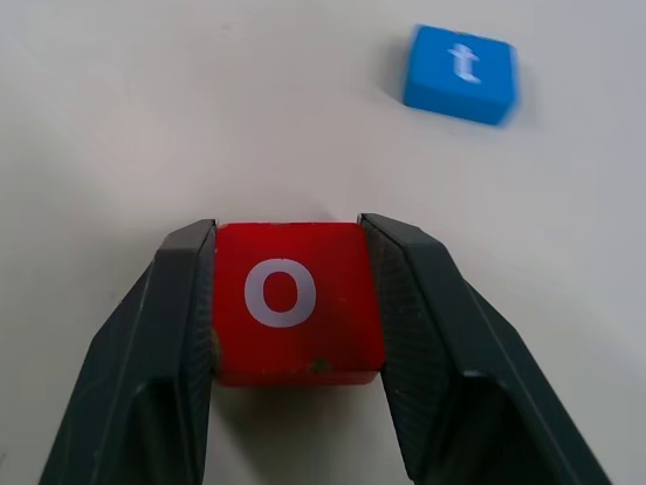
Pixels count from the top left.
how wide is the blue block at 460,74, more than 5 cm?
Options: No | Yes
No
